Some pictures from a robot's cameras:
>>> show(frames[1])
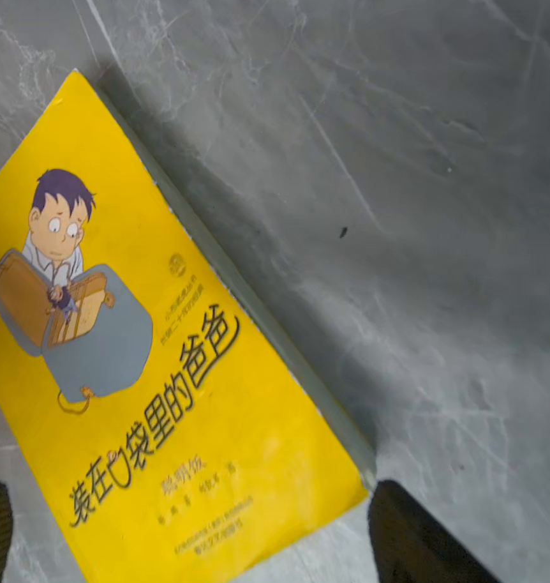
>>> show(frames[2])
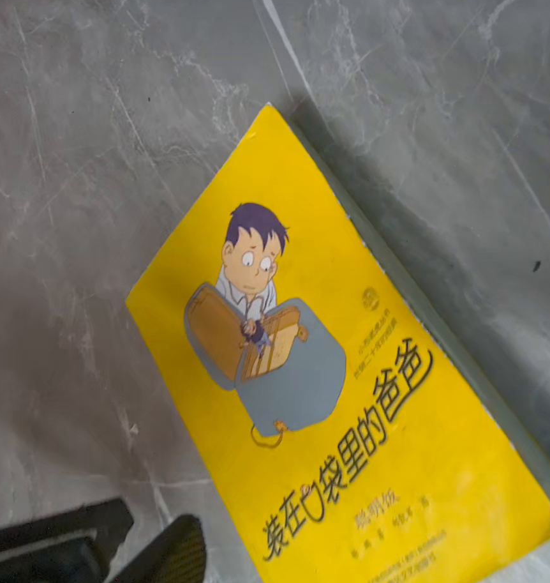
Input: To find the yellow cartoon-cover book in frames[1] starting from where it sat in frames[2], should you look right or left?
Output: left
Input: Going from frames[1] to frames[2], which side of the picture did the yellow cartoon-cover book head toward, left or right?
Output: right
